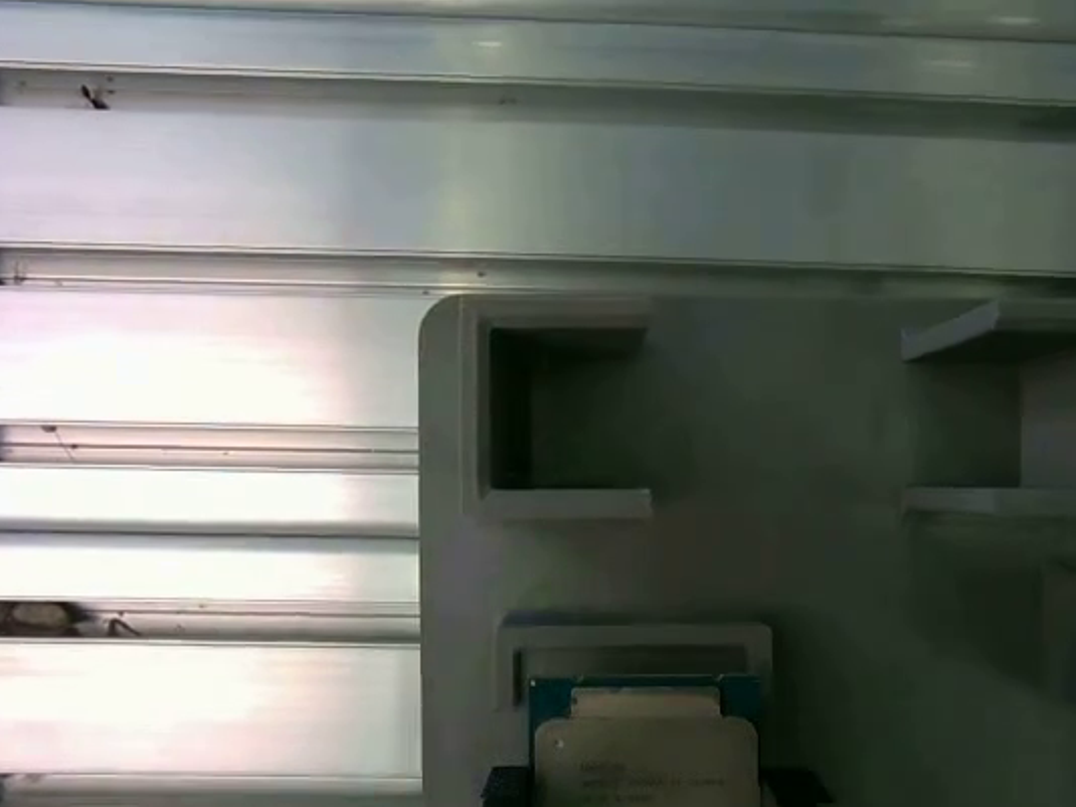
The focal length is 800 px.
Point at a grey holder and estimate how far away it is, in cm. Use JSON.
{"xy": [1044, 401], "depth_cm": 16.8}
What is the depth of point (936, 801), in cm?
18.1
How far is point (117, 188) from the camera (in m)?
0.178
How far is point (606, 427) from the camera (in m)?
0.175
